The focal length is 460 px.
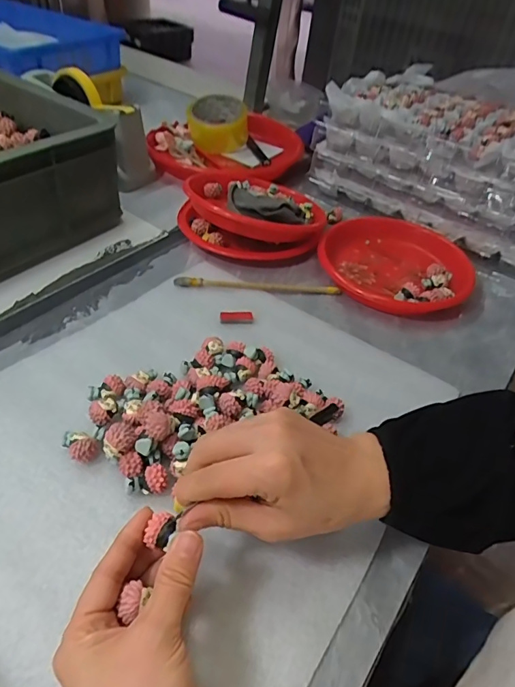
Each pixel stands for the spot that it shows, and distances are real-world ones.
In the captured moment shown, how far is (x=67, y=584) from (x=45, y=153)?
392 mm

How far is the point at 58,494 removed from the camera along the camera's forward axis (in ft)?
1.067

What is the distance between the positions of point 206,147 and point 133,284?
376 mm

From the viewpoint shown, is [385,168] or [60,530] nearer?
[60,530]

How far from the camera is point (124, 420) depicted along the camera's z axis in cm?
35.8

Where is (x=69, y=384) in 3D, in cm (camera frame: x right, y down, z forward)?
(-16.1, 3.5, 39.1)

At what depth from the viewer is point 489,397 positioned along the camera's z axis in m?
0.324

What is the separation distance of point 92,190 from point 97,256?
75mm

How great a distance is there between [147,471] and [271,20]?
81.0cm

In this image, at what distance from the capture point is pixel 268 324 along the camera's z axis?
0.465 m

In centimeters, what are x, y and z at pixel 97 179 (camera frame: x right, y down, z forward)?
(-18.3, -18.8, 52.7)

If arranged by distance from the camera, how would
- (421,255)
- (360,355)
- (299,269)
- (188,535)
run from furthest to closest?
(421,255) → (299,269) → (360,355) → (188,535)

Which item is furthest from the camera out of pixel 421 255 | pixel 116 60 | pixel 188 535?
pixel 116 60

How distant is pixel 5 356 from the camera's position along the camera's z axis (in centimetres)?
41.5

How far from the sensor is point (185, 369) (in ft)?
1.320

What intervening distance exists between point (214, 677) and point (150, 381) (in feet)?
0.693

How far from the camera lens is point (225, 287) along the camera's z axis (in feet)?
1.635

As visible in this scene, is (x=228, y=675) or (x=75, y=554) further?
(x=75, y=554)

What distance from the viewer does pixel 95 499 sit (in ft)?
1.063

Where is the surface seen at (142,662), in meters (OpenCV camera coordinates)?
(-0.051, 0.143, 0.205)

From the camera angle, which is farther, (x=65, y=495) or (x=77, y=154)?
(x=77, y=154)

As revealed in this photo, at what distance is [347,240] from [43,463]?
43.2 centimetres

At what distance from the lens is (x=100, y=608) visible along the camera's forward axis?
235 mm
